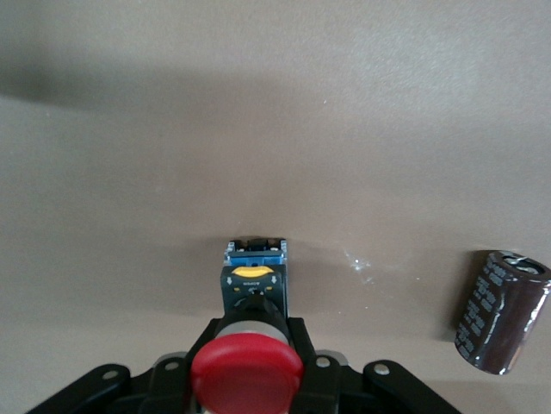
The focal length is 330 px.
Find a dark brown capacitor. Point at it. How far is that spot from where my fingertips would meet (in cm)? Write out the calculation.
Where the fingertips would meet: pixel (257, 337), depth ~ 16.4 cm
Dark brown capacitor: pixel (500, 310), depth ~ 16.6 cm
Forward = object depth - fingertip depth = 16.6 - 16.4 = 0.2 cm
Right of the fingertips ~ 12.2 cm
Down from the fingertips ~ -1.2 cm
Distance = sqrt(forward**2 + right**2 + down**2) = sqrt(0.2**2 + 12.2**2 + (-1.2)**2) = 12.3 cm
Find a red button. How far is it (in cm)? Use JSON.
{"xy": [247, 372], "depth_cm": 10.1}
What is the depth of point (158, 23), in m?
0.136
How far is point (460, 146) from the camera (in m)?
0.159
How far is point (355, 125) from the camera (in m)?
0.154
